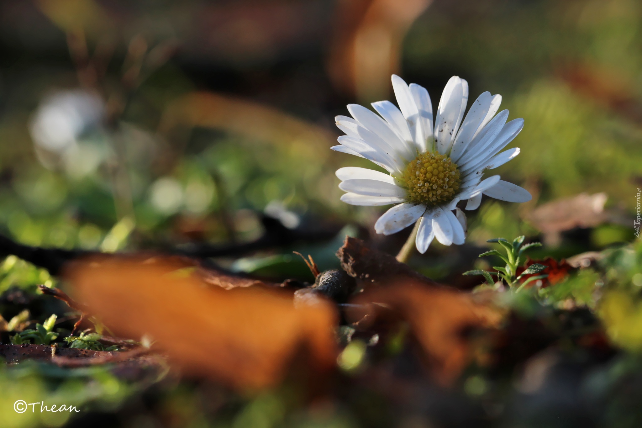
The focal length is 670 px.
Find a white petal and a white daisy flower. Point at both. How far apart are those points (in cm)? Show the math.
White petal: pixel (448, 114), depth ≈ 8.2 cm
White daisy flower: pixel (428, 159), depth ≈ 8.1 cm
Difference across the image ≈ 0.6 cm
Depth difference = 8.2 - 8.1 = 0.1 cm
Total distance = √(difference across the image² + depth difference²) = √(0.6² + 0.1²) = 0.6 cm
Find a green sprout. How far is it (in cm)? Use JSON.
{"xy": [511, 263], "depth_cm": 7.1}
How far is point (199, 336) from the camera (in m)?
0.060
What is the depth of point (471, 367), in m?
0.060
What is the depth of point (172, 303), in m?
0.061
